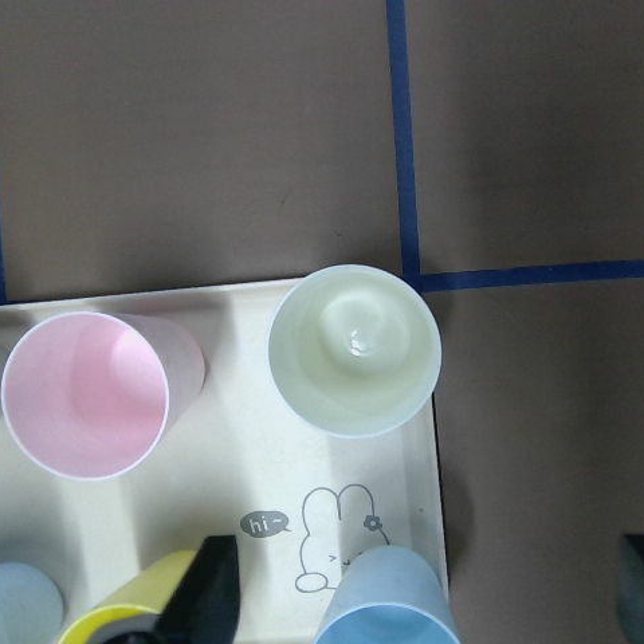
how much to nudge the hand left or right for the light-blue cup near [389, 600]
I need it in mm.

11 mm left or so.

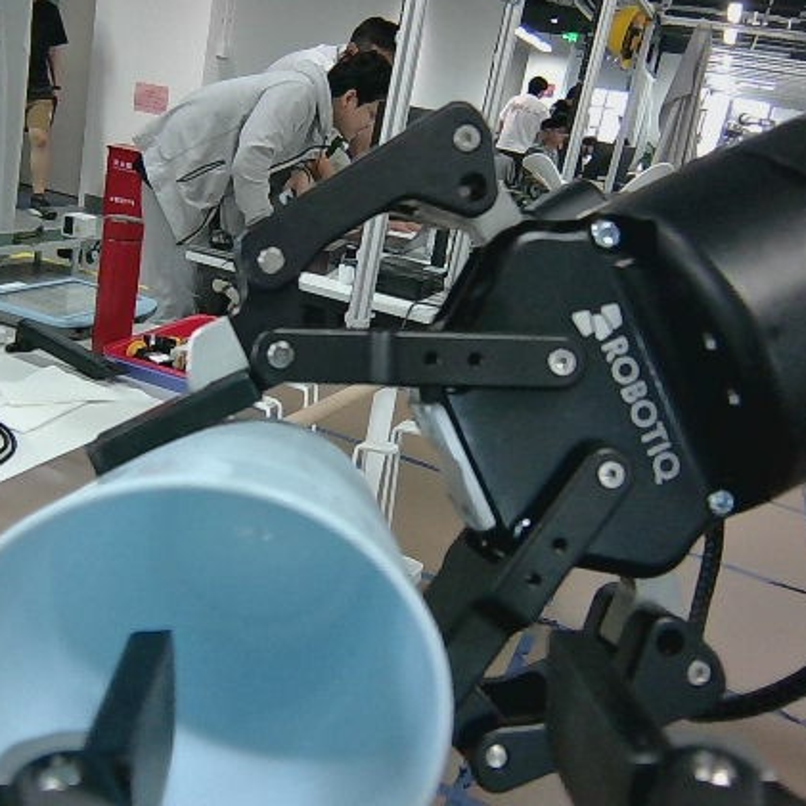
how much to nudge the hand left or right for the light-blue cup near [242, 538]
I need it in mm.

27 mm left or so.

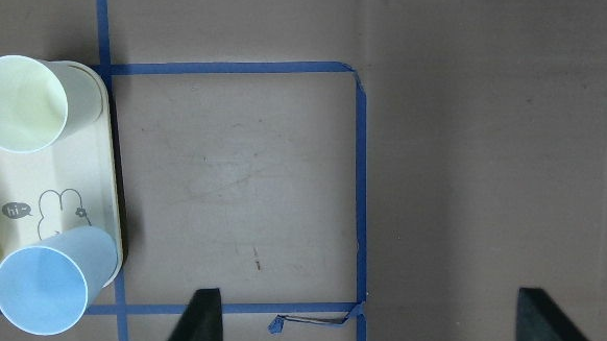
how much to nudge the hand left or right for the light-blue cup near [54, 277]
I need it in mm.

280 mm left or so.

